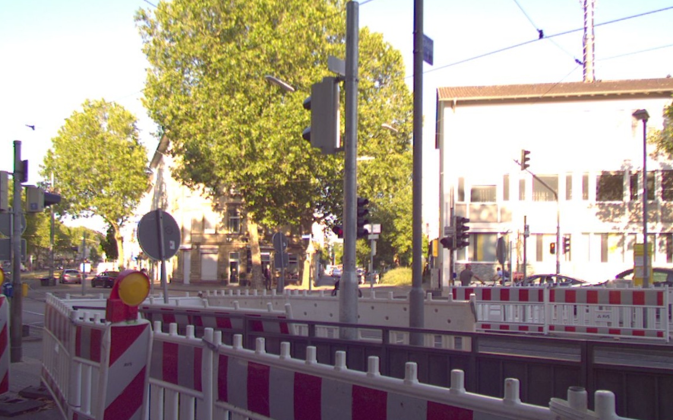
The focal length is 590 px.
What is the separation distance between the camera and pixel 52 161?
5872cm

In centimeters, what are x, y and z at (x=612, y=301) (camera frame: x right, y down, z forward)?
(517, 169, 1126)

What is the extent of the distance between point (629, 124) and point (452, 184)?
11085 millimetres

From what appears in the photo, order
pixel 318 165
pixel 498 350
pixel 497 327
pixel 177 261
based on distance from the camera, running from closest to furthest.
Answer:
1. pixel 497 327
2. pixel 498 350
3. pixel 318 165
4. pixel 177 261

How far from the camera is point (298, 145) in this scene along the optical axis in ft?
134

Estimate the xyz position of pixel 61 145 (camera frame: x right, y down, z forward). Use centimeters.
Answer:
(-2741, -626, 5854)

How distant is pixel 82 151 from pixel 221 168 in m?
29.3

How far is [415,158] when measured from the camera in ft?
14.9

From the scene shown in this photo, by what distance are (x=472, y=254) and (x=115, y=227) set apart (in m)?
42.3

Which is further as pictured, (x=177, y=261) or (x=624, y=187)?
(x=177, y=261)

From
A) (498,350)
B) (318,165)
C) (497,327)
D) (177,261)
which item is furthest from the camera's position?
(177,261)

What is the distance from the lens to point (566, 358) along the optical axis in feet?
32.6

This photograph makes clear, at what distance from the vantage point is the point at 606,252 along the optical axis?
37495mm

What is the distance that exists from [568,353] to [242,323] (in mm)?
7392

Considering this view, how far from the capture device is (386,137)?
45.6m

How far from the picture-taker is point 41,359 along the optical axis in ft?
28.8

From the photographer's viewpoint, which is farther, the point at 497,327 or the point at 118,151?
the point at 118,151

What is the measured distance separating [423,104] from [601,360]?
698cm

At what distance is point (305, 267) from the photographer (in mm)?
49877

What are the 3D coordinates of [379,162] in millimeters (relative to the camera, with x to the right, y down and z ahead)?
(3089, -3294, 43697)

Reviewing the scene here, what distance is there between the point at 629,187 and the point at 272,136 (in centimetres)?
2254

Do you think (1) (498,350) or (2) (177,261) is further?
(2) (177,261)

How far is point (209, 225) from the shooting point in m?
53.3
